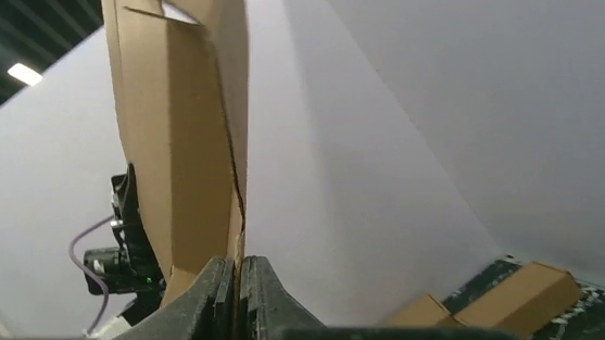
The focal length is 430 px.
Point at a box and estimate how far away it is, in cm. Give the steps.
Location: (537, 292)
Endpoints: (503, 282), (537, 329)
Size in pixels = √((537 - 503)² + (329 - 282)²) = 58 px
True size ≈ 10.2 cm
Distance = focal length · true size / size in pixels = 430 · 10.2 / 58 = 75.6 cm
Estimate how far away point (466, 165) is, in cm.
88.5
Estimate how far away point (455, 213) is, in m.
0.986
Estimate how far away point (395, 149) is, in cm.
96.6
